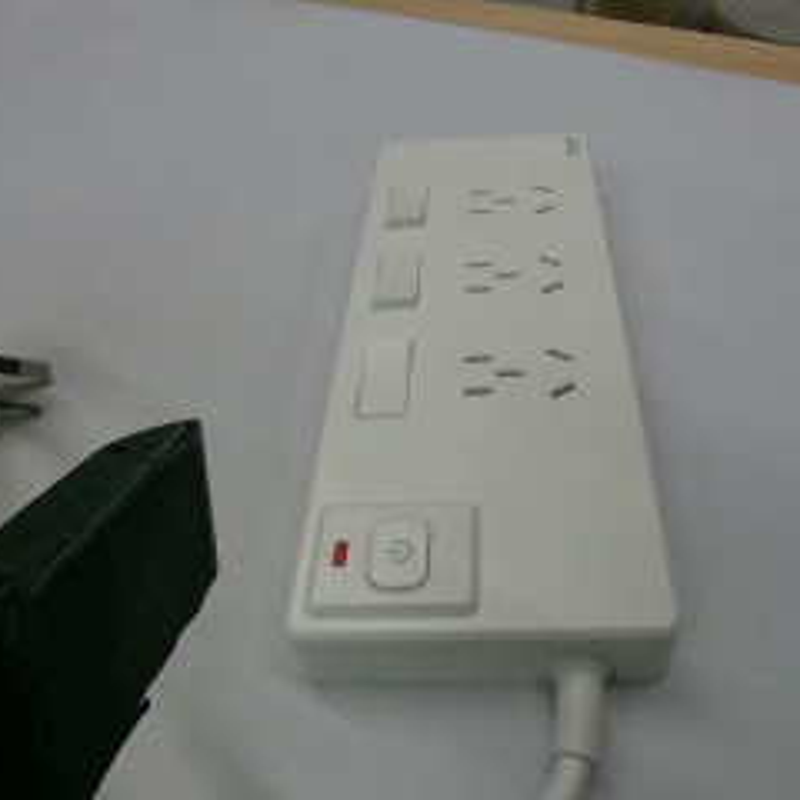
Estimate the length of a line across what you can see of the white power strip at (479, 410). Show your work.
True span ≈ 8.2 cm
Opposite edges: (331, 410), (638, 410)
Span in pixels = 638 − 331 = 307 px
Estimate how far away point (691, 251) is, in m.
0.276
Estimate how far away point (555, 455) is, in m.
0.184
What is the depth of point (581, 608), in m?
0.155
